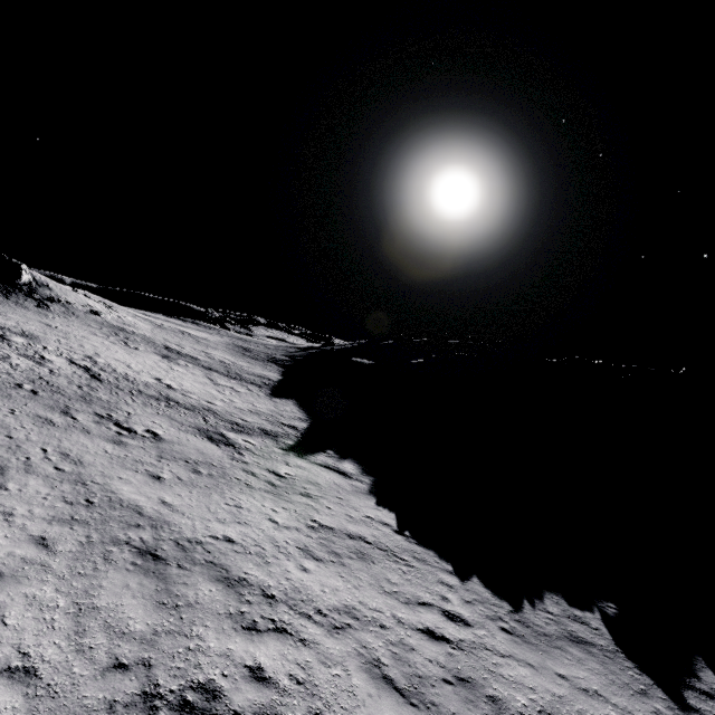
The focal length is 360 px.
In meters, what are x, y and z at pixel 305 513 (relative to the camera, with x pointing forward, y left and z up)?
(12.91, 1.88, -5.63)

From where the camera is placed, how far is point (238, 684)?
6164 mm

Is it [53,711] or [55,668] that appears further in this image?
[55,668]

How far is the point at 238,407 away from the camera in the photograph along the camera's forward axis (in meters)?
25.3

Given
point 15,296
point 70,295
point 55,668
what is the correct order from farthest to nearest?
point 70,295 > point 15,296 > point 55,668

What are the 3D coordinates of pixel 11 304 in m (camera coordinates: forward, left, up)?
(31.83, 30.78, 4.72)

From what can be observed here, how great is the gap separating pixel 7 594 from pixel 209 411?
15614 millimetres

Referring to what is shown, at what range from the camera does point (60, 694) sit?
5.35 metres

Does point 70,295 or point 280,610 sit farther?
point 70,295

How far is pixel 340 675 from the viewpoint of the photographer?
683 cm

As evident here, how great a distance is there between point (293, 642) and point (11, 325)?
30.4 meters

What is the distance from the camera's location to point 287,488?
47.9ft

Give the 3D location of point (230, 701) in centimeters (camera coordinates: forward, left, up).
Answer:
(586, 208, -563)

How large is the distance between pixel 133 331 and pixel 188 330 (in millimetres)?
24775

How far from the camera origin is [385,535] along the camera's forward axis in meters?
12.6

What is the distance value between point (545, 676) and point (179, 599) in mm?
8200

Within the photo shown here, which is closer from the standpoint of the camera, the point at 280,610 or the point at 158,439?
the point at 280,610

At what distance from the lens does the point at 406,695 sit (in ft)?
22.2

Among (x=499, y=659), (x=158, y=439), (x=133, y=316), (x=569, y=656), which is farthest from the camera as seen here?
(x=133, y=316)

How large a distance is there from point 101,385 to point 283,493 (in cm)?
1315

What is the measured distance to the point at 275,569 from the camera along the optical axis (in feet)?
30.7

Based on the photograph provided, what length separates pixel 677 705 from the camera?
7859mm

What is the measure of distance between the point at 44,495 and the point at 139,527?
8.98 feet
